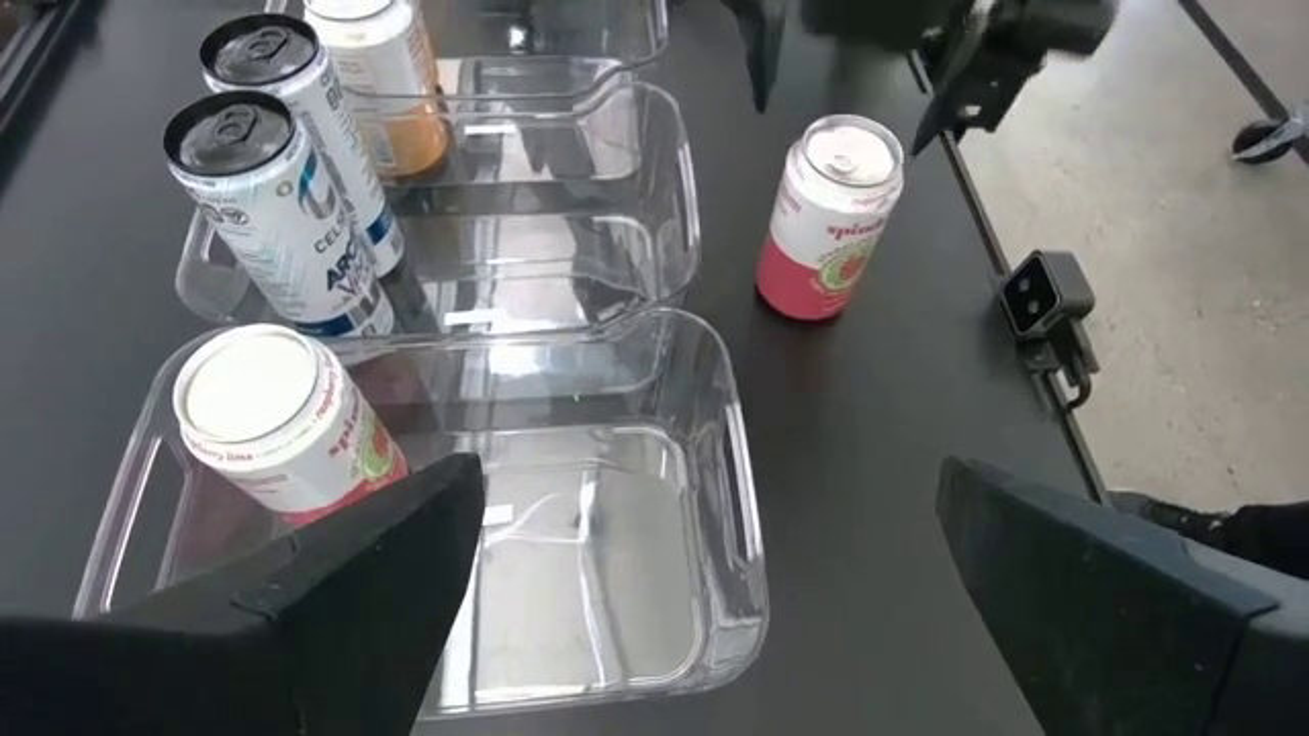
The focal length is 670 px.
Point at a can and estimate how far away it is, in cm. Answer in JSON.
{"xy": [843, 176], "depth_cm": 34.5}
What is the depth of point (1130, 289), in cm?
158.5
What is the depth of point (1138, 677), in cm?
7.0
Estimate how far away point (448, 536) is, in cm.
9.2
